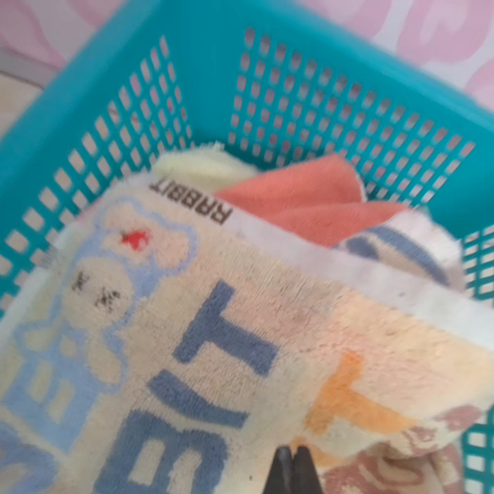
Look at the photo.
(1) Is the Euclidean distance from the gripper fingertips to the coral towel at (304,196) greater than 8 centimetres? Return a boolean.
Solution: true
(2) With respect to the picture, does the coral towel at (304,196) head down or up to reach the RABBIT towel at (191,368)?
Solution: down
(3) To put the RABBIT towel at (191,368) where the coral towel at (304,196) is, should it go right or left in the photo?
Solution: right
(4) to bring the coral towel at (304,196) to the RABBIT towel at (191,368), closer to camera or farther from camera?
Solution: closer
